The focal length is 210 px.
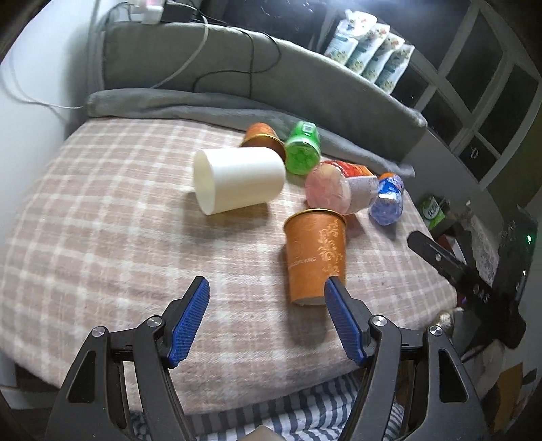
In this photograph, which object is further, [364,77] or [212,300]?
[364,77]

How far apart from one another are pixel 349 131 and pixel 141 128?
45.1cm

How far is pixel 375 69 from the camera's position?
17.13 inches

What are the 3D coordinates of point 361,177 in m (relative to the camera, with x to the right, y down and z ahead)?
(0.130, -0.066, 0.260)

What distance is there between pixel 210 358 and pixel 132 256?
121 mm

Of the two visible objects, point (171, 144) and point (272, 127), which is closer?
point (171, 144)

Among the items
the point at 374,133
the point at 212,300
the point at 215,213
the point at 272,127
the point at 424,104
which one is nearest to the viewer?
the point at 212,300

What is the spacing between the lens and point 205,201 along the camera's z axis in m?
0.22

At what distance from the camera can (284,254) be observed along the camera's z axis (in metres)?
0.24

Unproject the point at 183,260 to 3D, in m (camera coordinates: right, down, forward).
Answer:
(-0.083, 0.034, 0.194)

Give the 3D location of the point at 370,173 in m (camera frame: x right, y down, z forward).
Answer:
(0.158, -0.080, 0.285)

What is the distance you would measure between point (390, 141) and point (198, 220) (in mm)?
525

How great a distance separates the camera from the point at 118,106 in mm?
275

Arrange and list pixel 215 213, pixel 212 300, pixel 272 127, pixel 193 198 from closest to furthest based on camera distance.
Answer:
pixel 212 300
pixel 215 213
pixel 193 198
pixel 272 127

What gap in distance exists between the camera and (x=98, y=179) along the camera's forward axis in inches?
8.12

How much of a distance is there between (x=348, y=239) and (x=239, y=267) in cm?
17.0

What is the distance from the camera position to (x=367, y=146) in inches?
18.72

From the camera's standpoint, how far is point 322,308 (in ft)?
0.70

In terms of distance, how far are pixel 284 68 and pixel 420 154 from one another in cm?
48.6

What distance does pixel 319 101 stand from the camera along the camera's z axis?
381mm

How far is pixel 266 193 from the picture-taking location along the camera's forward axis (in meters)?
0.24

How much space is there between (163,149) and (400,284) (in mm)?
427

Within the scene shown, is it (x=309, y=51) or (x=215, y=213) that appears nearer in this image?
(x=215, y=213)
